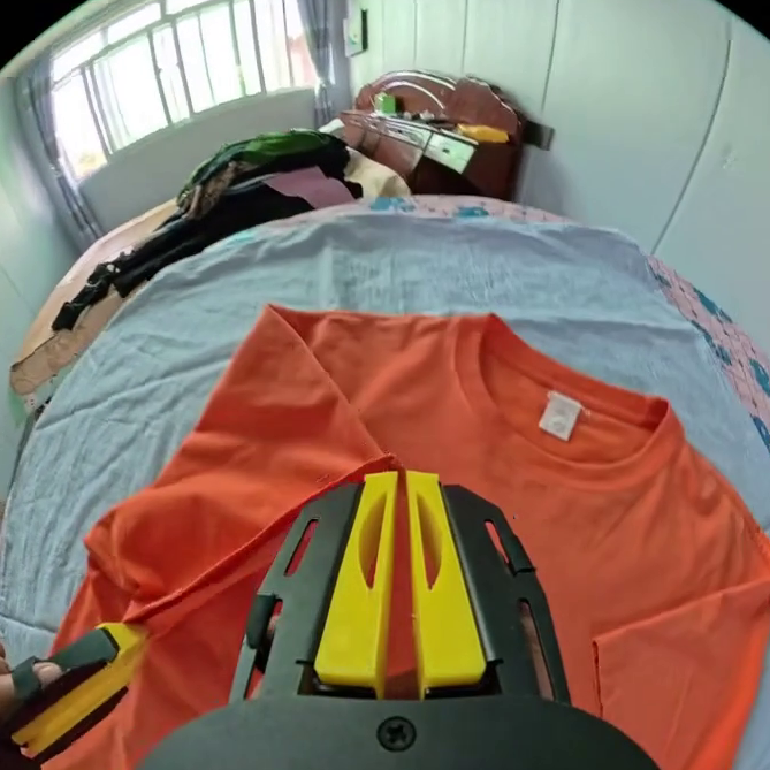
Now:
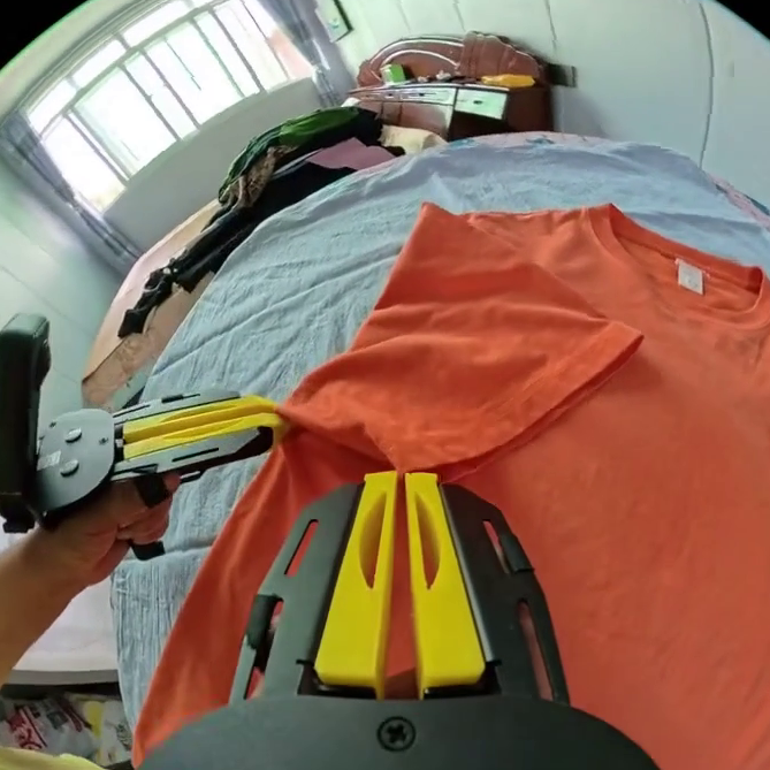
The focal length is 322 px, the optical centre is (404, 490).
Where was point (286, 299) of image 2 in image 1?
[139, 387]
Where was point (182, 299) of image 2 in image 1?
[113, 304]
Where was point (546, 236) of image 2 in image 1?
[396, 353]
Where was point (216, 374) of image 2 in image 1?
[73, 457]
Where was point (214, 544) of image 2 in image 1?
[55, 636]
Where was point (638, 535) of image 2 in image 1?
hidden
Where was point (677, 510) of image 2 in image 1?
hidden
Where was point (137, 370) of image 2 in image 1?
[60, 369]
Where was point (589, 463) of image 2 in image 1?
hidden
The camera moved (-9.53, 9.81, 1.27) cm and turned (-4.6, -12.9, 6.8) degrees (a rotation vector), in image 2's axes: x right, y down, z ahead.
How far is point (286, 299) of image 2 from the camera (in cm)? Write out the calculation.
In image 1: (139, 387)
Lens distortion: too large to triangulate
Depth by eye: about 28.3 cm
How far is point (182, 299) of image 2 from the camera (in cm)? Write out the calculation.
In image 1: (113, 304)
Lens distortion: too large to triangulate
Depth by eye: about 91.4 cm
